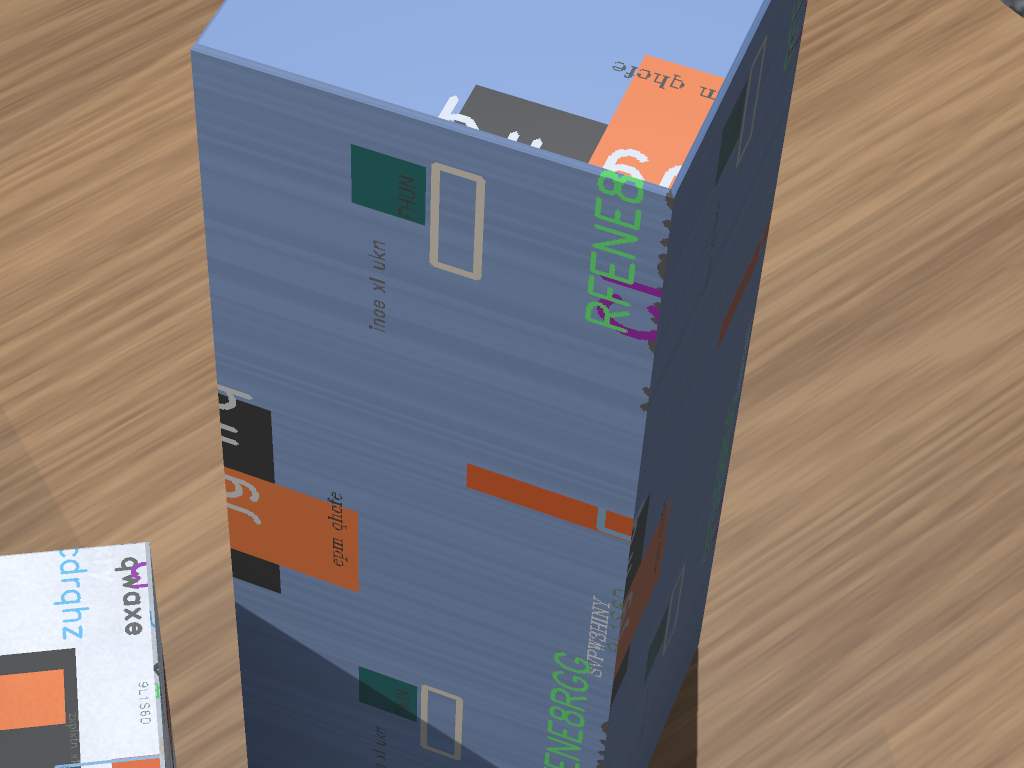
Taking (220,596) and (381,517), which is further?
(220,596)

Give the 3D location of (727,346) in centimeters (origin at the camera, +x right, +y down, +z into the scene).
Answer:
(3.8, -0.7, 44.7)

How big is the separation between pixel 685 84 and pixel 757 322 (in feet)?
0.83

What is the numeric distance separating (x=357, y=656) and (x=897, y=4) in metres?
0.29

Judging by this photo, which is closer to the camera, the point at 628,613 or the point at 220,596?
the point at 628,613

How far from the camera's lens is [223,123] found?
373 millimetres

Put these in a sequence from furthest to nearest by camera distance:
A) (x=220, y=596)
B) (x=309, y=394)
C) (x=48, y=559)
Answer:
(x=220, y=596) > (x=48, y=559) > (x=309, y=394)

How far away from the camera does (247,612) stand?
471 mm

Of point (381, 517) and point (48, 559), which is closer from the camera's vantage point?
point (381, 517)

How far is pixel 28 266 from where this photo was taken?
0.61 m

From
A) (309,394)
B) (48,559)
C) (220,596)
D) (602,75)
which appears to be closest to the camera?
(602,75)

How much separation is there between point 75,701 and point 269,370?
0.07 metres

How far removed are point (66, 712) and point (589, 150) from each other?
15.5cm

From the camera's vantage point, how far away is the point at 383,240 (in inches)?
14.89

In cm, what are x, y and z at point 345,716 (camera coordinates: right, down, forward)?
(-3.1, 6.3, 48.5)

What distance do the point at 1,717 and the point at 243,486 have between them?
0.06 metres

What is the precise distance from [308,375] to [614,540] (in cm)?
5.6

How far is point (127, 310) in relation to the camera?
60.7 cm

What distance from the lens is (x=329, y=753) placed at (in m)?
0.50

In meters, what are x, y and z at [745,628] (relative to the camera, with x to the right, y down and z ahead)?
(0.051, 0.053, 0.556)

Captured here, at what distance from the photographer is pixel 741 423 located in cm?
59.2

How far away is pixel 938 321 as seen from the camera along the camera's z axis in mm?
614

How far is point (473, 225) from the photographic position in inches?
14.50
